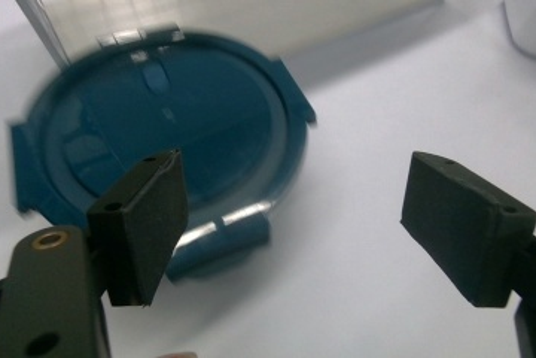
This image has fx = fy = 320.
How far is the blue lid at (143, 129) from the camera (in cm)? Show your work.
Physical span ~ 14.9 cm
Edge pixels: (12, 128), (305, 132)
Span in the image = sqrt((305 - 12)**2 + (132 - 128)**2) = 293 px
Depth = focal length * physical span / span in the image = 320 * 14.9 / 293 = 16.3 cm
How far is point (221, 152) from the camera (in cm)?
16.7
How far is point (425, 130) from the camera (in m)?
0.268
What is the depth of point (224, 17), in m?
0.299
